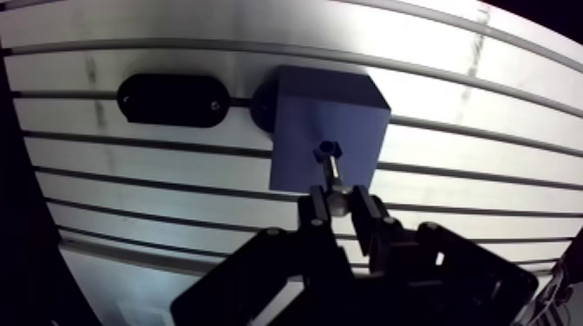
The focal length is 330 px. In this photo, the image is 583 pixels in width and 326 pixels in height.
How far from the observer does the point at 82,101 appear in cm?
28.3

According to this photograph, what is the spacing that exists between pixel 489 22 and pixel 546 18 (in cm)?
7.2

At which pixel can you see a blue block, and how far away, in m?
(325, 130), 0.216 m

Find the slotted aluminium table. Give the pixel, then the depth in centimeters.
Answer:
(486, 165), 30.6 centimeters

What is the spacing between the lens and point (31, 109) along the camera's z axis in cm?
28.8

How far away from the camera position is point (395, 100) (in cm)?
27.4

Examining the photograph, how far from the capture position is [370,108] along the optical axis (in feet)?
0.675

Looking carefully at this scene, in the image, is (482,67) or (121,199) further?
(121,199)

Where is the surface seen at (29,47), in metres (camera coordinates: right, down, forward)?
(-0.257, -0.123, 0.256)

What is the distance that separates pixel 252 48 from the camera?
261 millimetres

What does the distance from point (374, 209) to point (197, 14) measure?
20.0 cm

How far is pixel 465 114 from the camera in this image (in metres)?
0.276

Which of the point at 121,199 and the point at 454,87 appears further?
the point at 121,199

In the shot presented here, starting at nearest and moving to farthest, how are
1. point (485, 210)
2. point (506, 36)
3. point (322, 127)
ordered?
point (322, 127) → point (506, 36) → point (485, 210)

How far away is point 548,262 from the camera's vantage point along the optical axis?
0.406 metres

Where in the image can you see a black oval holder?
(173, 98)

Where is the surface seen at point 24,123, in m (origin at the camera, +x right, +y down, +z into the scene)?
(-0.291, -0.049, 0.298)

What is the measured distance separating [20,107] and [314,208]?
13.57 inches

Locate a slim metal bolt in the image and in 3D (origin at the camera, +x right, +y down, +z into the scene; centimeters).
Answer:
(331,171), at (3.0, 0.3, 18.9)

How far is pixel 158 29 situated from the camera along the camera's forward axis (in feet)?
0.807

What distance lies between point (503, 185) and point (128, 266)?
481 millimetres
